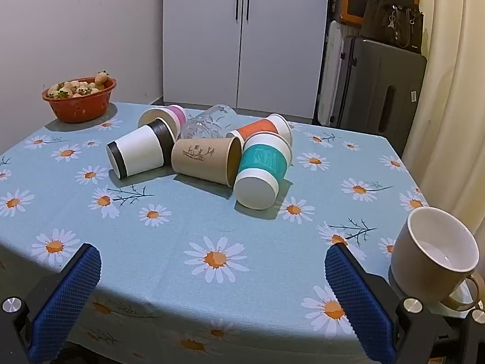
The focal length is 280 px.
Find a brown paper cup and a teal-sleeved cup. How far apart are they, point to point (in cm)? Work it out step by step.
Brown paper cup: pixel (213, 160), depth ≈ 36.9 cm
Teal-sleeved cup: pixel (266, 153), depth ≈ 35.7 cm
Difference in the image plane ≈ 6.9 cm
Depth difference = 36.9 − 35.7 = 1.2 cm
Distance = √(difference in the image plane² + depth difference²) = √(6.9² + 1.2²) = 7.0 cm
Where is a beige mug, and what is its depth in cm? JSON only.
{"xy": [436, 250], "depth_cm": 24.8}
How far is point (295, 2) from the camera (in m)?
1.365
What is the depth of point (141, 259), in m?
0.280
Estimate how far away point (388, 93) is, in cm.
103.4
